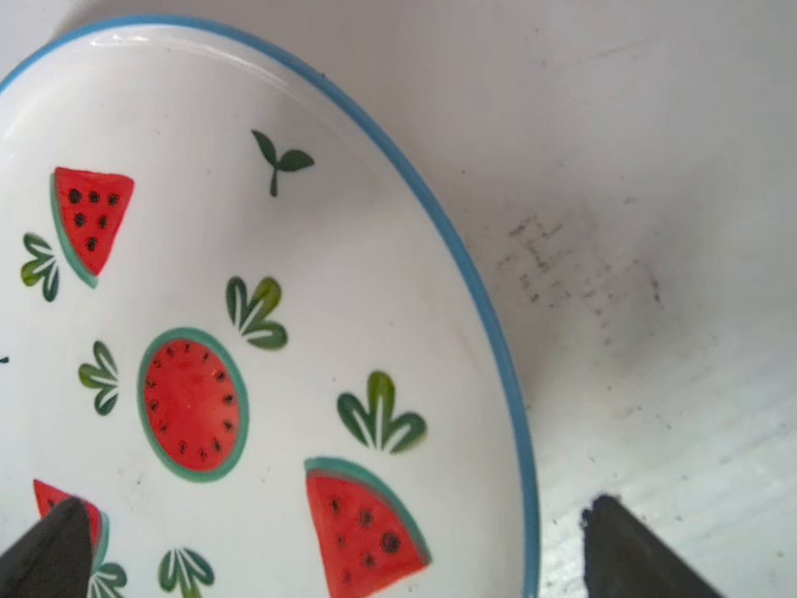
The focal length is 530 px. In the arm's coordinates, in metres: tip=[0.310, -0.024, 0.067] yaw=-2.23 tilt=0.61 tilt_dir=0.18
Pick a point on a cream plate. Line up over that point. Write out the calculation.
Cream plate: at (213, 349)
Where the gripper would land: (393, 446)
Gap right in the image ≈ -0.054 m
Gap up in the image ≈ 0.014 m
Image right, in the arm's axes = (cos(yaw), sin(yaw)) = (cos(-2.23), sin(-2.23)) = (-0.612, -0.790)
Image up, in the arm's axes = (-sin(yaw), cos(yaw)) = (0.790, -0.612)
Move = gap right * image right + gap up * image up = -0.054 * (-0.612, -0.790) + 0.014 * (0.790, -0.612) = (0.044, 0.034) m
Goal = tip + move = (0.310, -0.024) + (0.044, 0.034) = (0.354, 0.010) m
Distance to move = sqrt(0.044^2 + 0.034^2) = 0.056 m
Lined up already (within 0.02 m)? 0.056 >= 0.02, so no
